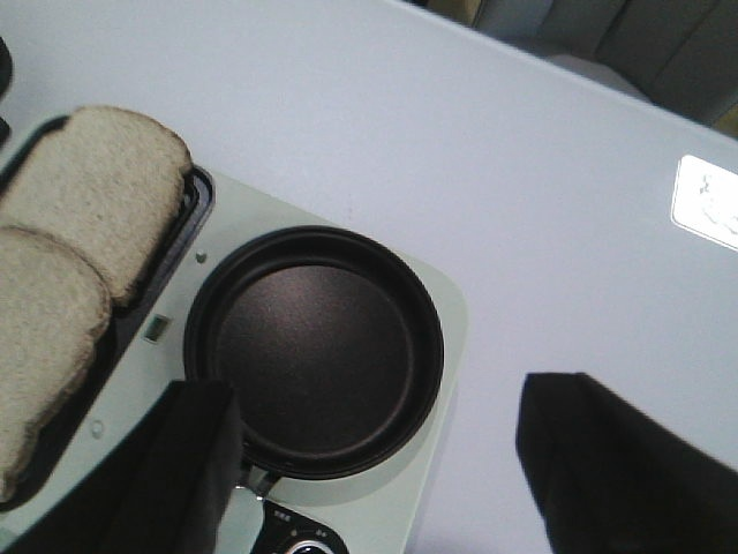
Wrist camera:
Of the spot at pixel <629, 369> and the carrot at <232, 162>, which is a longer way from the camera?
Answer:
not in frame
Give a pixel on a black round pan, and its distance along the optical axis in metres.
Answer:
<314, 347>, 0.379 m
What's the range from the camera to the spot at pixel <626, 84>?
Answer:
1.057 m
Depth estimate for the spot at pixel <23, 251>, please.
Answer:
0.339 m
